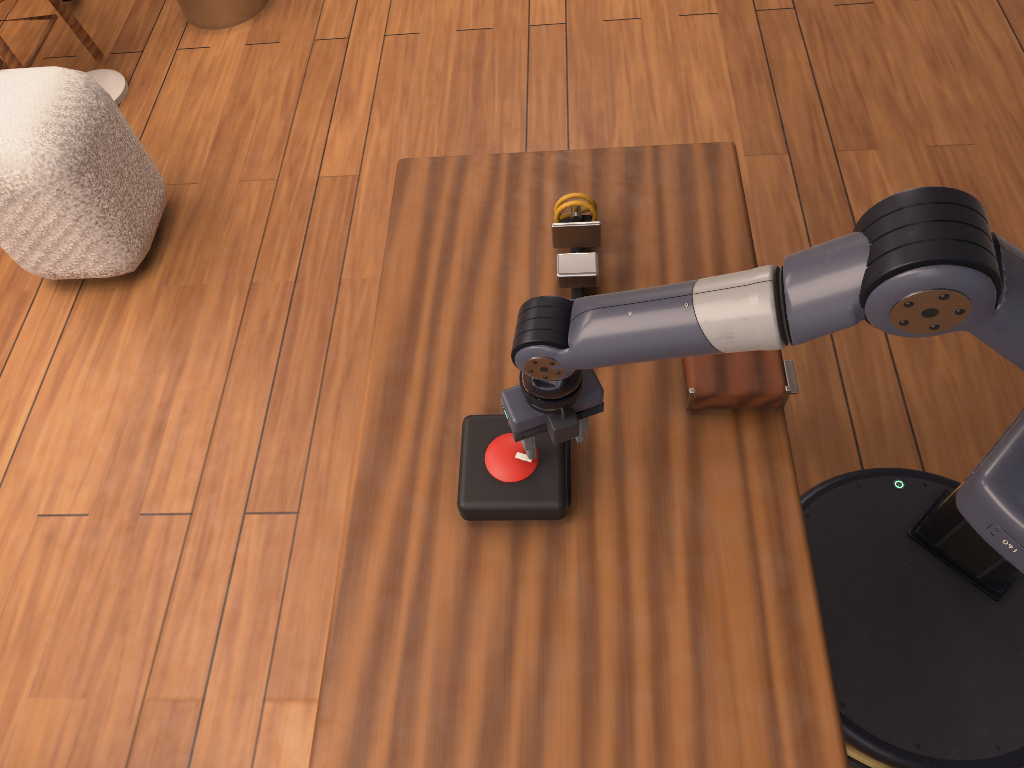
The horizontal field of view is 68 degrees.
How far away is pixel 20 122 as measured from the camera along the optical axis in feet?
6.472

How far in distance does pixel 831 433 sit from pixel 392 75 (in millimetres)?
1987

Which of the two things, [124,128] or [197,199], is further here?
[197,199]

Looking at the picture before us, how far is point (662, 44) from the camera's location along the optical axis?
2.766 meters

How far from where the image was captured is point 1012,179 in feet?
7.508

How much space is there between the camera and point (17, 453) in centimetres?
209.8

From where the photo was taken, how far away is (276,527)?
1.914m

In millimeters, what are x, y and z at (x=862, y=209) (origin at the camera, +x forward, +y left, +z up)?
(2280, -1048, 522)

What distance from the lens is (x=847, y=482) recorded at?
5.167ft

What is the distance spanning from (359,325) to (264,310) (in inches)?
12.10

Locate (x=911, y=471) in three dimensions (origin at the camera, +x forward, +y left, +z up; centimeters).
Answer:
(157.8, -82.7, -18.1)

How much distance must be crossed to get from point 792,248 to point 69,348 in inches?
85.05

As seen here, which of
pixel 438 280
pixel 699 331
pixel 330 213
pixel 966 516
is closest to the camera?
pixel 699 331

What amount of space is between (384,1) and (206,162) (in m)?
1.029

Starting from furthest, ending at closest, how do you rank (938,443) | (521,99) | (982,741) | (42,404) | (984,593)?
1. (521,99)
2. (42,404)
3. (938,443)
4. (984,593)
5. (982,741)

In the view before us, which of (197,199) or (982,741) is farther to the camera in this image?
(197,199)

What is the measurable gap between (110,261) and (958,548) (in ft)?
7.518

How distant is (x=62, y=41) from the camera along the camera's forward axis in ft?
10.236

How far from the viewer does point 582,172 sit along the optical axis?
51.60 inches

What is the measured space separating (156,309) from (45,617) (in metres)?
0.927

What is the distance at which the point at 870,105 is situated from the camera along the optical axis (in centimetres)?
250.6

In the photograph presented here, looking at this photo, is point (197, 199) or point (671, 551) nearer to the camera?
point (671, 551)

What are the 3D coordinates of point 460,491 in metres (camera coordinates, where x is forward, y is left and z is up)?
(0.969, 0.065, -0.137)
